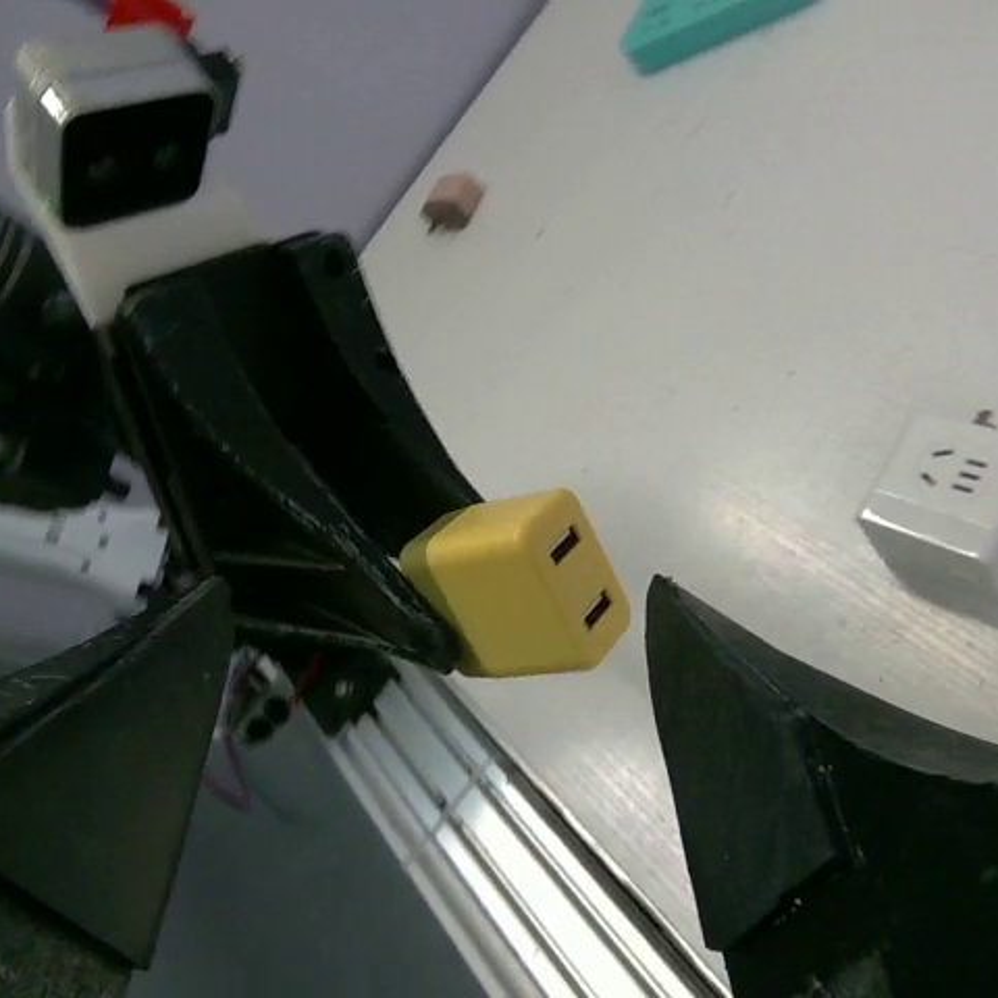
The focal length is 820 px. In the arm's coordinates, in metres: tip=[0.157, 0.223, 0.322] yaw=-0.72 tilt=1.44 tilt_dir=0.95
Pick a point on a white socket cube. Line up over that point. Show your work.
White socket cube: pixel (961, 500)
Going straight down, the gripper lands at: (569, 663)
Error right in the image ≈ 0.074 m
Error up in the image ≈ 0.113 m
Image right, in the arm's axes = (cos(yaw), sin(yaw)) = (cos(-0.72), sin(-0.72)) = (0.752, -0.659)
Image up, in the arm's axes = (-sin(yaw), cos(yaw)) = (0.659, 0.752)
Move = error right · image right + error up · image up = 0.074 · (0.752, -0.659) + 0.113 · (0.659, 0.752) = (0.130, 0.036) m
Goal = tip + move = (0.157, 0.223) + (0.130, 0.036) = (0.287, 0.259) m
Length of the move = √(0.130² + 0.036²) = 0.135 m
Lined up before moving (within 0.02 m)? 0.135 ≥ 0.02, so no
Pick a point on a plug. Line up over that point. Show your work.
Plug: pixel (520, 583)
Going straight down, the gripper lands at: (569, 663)
Error right in the image ≈ -0.003 m
Error up in the image ≈ 0.015 m
Image right, in the arm's axes = (cos(yaw), sin(yaw)) = (cos(-0.72), sin(-0.72)) = (0.752, -0.659)
Image up, in the arm's axes = (-sin(yaw), cos(yaw)) = (0.659, 0.752)
Move = error right · image right + error up · image up = -0.003 · (0.752, -0.659) + 0.015 · (0.659, 0.752) = (0.008, 0.013) m
Goal = tip + move = (0.157, 0.223) + (0.008, 0.013) = (0.165, 0.236) m
Length of the move = √(0.008² + 0.013²) = 0.015 m
Lined up before moving (within 0.02 m)? 0.015 < 0.02, so yes
